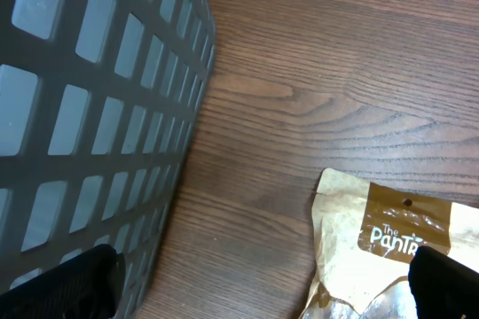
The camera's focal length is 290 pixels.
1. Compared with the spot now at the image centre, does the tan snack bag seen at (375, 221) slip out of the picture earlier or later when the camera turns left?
earlier
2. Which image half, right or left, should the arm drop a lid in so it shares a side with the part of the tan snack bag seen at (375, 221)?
right
